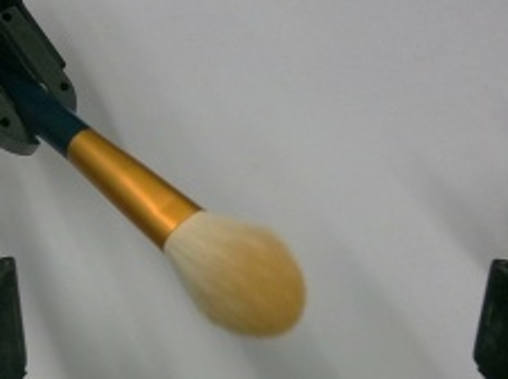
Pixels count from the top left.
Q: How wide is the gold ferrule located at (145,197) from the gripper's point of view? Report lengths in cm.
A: roughly 1.2 cm
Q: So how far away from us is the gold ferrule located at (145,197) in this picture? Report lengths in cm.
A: roughly 12.9 cm
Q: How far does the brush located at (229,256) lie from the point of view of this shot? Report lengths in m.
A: roughly 0.115 m
